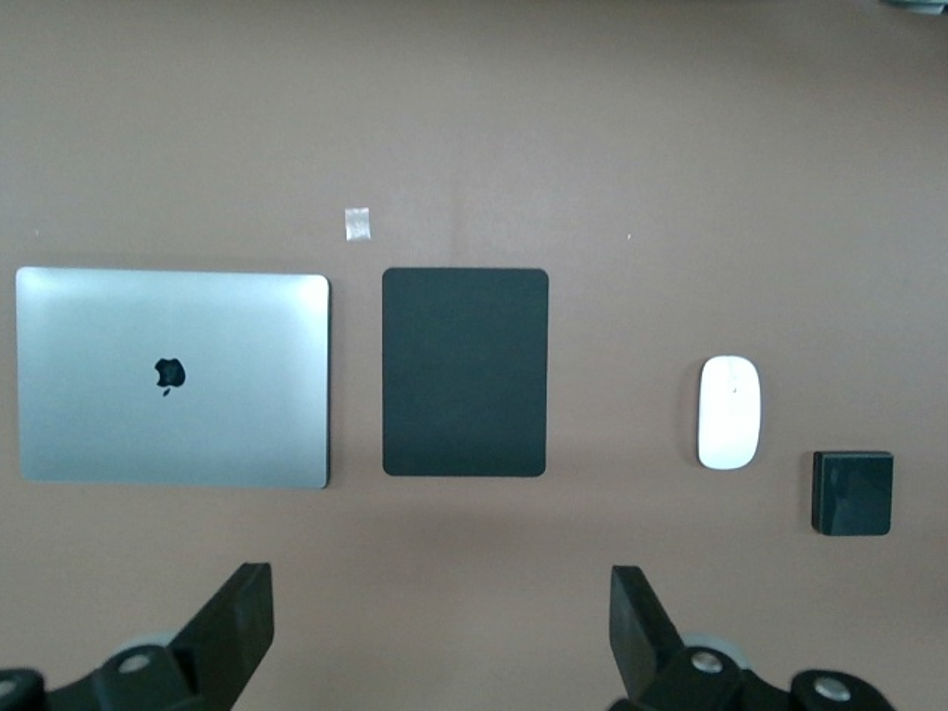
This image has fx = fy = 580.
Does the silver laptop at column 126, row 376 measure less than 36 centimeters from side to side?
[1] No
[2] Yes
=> [2]
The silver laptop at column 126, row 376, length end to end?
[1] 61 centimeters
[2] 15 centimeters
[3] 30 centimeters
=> [3]
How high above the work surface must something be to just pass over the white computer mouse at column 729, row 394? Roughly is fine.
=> 2 centimeters
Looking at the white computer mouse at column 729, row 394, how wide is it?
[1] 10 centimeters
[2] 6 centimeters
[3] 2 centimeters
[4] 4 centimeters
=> [2]
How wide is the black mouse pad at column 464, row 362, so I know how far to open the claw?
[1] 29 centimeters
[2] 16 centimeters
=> [2]
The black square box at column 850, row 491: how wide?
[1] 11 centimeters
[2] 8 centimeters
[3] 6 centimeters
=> [2]
